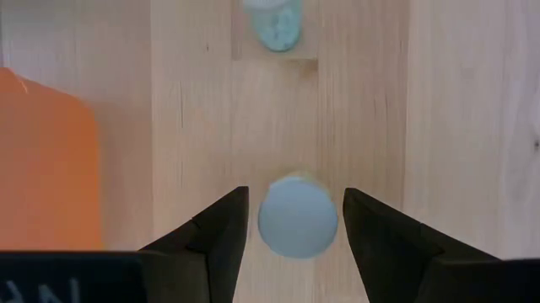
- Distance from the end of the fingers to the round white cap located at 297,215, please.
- Looks like 0.7 inches.
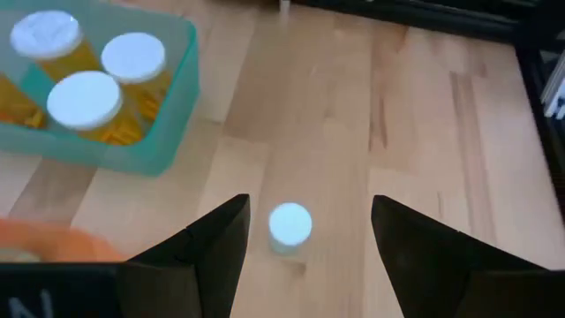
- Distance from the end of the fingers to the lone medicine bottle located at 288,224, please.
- Looks like 2.8 inches.
